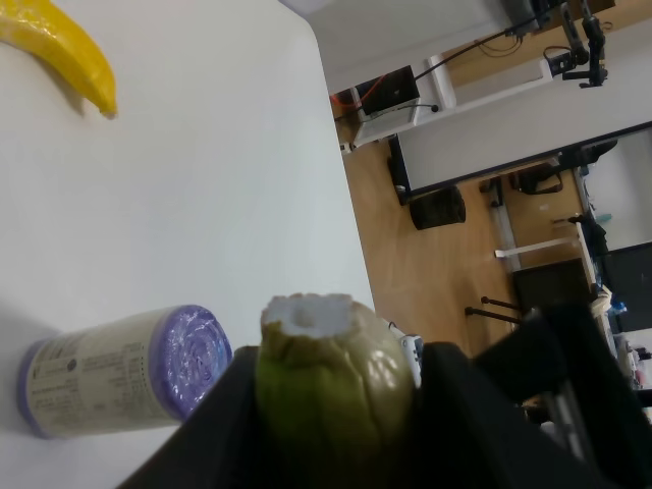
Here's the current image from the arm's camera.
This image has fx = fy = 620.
So how far away from us is point 567,143 in this picture in metres? Tell me briefly. Maybe 4.04 meters.
which is nearer, the yellow banana at 61,46 or point 387,226
Answer in a sentence. That would be the yellow banana at 61,46.
Is point 231,240 nearer than 1.2 meters to the camera or not? (Y/N) Y
Find the distance between point 422,313 and the camera. Use metres. Tell me briefly. Roughly 4.16 meters from the viewpoint.
What's the camera depth reading for point 540,132 in metres? Tell me briefly. 4.09 meters or so.
What's the 3D distance point 449,145 to the yellow banana at 61,46 in metres? Tell me briefly. Around 4.03 meters.
Give me the depth of point 467,247. Use metres. Tell me briefly. 5.46 meters from the camera.
how far between point 422,313 and point 567,143
Use metres. Tell me briefly. Close to 1.45 meters.
